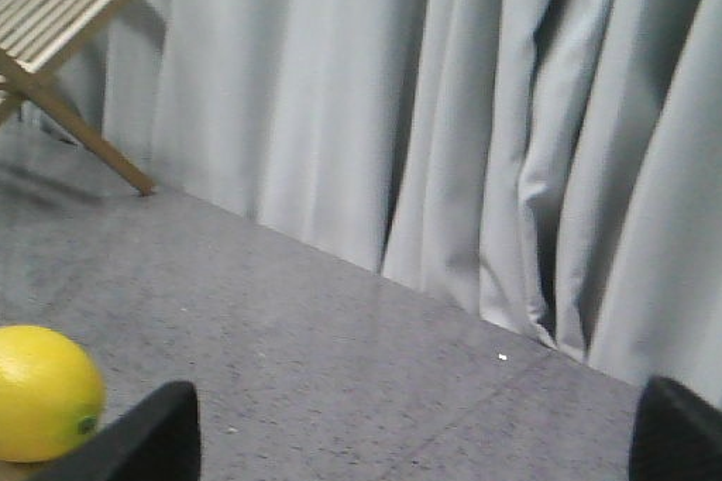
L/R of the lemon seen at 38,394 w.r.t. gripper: Left
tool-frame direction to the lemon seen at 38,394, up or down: Down
